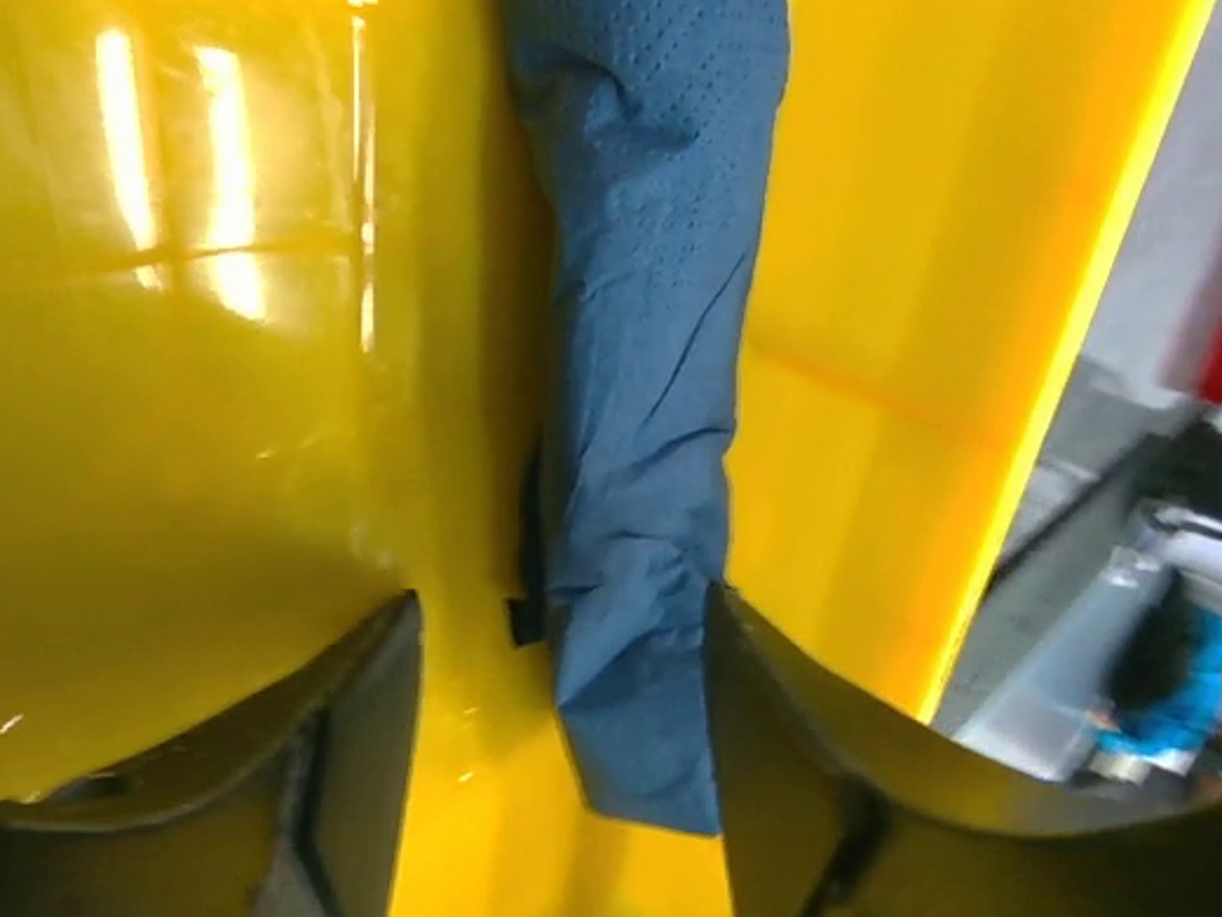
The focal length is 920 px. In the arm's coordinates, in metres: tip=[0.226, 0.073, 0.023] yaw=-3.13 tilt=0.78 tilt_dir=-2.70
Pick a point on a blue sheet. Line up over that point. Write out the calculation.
Blue sheet: at (646, 36)
Spot straight below the gripper: (554, 609)
Gap right in the image ≈ 0.013 m
Gap up in the image ≈ 0.084 m
Image right, in the arm's axes = (cos(yaw), sin(yaw)) = (cos(-3.13), sin(-3.13)) = (-1.000, -0.012)
Image up, in the arm's axes = (-sin(yaw), cos(yaw)) = (0.012, -1.000)
Move = gap right × image right + gap up × image up = 0.013 × (-1.000, -0.012) + 0.084 × (0.012, -1.000) = (-0.012, -0.084) m
New position = tip + move = (0.226, 0.073) + (-0.012, -0.084) = (0.214, -0.011) m
Distance to move = √((-0.012)² + (-0.084)²) = 0.085 m
Lined up before moving (within 0.02 m)? 0.085 ≥ 0.02, so no
